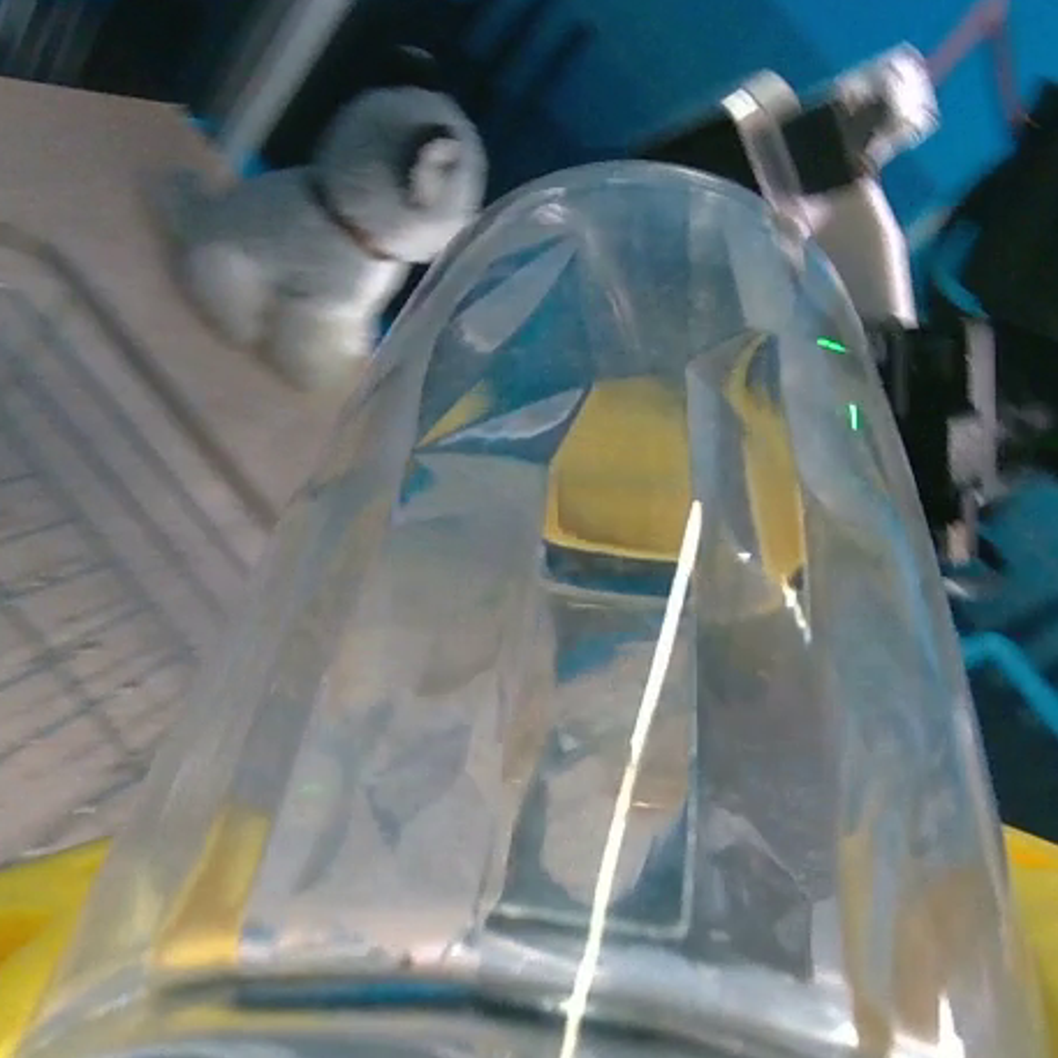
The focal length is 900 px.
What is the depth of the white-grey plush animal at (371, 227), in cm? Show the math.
Physical size ≈ 22.6 cm
Opposite edges: (202, 312), (484, 172)
Size in pixels = sqrt((484 - 202)^2 + (312 - 172)^2) = 315 px
Distance from the camera = focal length * physical size / size in pixels = 900 * 22.6 / 315 = 64.6 cm
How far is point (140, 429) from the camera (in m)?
0.56
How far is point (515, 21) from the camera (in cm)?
72.8
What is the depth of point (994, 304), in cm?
26.5
